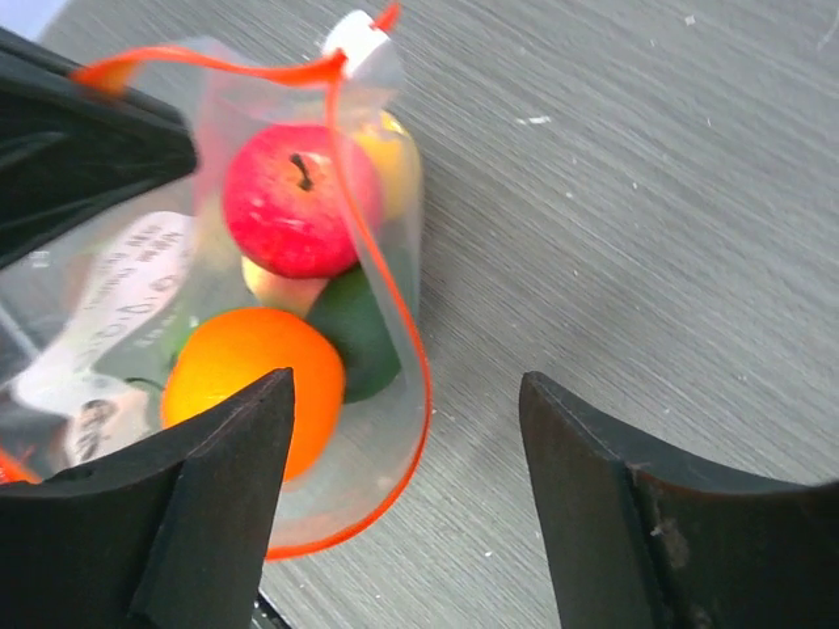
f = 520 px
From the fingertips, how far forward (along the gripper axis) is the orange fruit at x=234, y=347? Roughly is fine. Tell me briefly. It's 40 mm.
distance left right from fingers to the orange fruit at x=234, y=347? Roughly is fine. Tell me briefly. My estimate is 68 mm left.
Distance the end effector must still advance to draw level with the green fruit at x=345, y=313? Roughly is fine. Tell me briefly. 80 mm ahead.
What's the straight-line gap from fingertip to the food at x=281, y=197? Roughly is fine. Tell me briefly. The fingertips are 128 mm from the food at x=281, y=197.
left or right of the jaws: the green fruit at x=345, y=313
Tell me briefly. Left for the green fruit at x=345, y=313.
